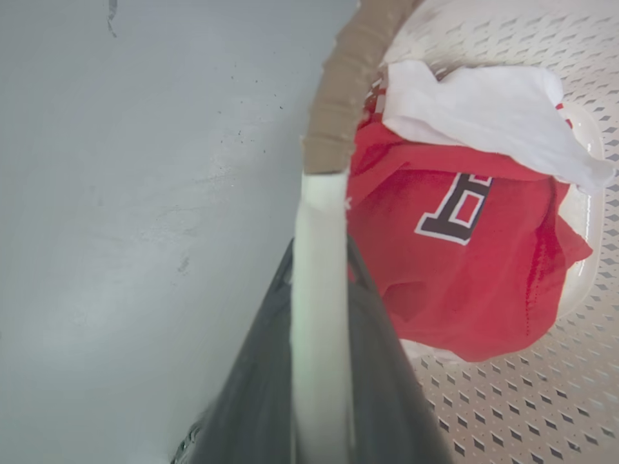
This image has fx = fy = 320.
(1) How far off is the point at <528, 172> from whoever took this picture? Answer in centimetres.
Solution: roughly 17.3 cm
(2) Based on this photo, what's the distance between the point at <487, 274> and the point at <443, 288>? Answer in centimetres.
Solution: roughly 3.2 cm
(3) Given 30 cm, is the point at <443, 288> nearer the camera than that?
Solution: yes
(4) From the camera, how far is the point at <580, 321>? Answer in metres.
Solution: roughly 0.267 m
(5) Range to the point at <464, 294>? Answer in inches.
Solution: roughly 7.0 in
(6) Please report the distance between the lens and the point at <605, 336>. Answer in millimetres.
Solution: roughly 250 mm
